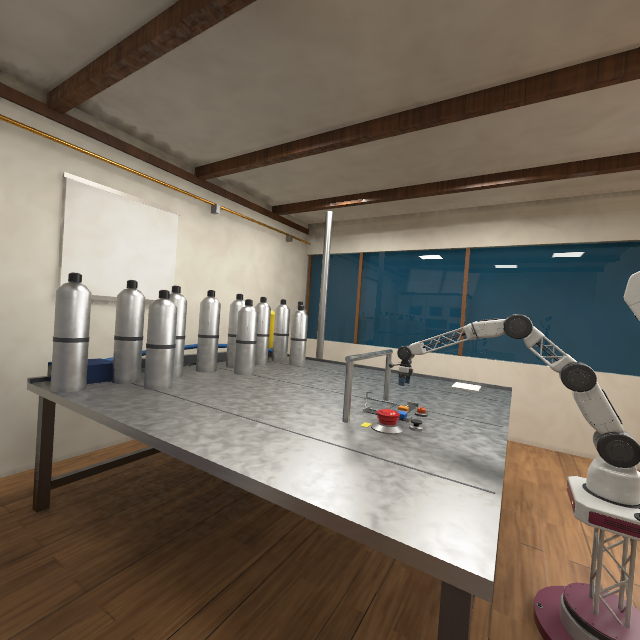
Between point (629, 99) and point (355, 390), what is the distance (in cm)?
279.4

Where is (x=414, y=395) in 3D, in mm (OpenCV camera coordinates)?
(745, 595, 2570)

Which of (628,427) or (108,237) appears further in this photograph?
(628,427)

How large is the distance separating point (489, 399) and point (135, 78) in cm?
360.9

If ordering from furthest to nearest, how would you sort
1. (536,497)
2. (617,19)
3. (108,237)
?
(108,237) → (536,497) → (617,19)

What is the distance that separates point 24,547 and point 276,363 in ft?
7.662

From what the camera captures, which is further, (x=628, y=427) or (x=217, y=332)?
(x=628, y=427)

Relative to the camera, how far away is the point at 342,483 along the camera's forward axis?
3.723 ft

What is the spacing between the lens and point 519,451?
12.532ft

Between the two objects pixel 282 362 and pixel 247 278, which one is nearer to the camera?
pixel 282 362

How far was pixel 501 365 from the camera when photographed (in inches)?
166.67

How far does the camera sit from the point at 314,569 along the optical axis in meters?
1.835

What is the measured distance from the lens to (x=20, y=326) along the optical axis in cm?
256.8

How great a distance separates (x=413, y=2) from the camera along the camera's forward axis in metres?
1.661

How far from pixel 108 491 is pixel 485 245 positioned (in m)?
4.831

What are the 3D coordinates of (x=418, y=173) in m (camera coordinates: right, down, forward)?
(1.077, -1.601, 3.565)

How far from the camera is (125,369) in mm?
2296

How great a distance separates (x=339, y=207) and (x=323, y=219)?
105.2 cm

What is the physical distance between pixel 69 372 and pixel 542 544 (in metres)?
3.255

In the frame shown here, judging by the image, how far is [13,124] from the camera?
238.0 centimetres

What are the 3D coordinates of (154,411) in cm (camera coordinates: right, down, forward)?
(-89.2, 49.3, 175.7)

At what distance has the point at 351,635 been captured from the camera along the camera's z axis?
4.819ft

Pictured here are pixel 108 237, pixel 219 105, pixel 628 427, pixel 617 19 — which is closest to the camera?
pixel 617 19
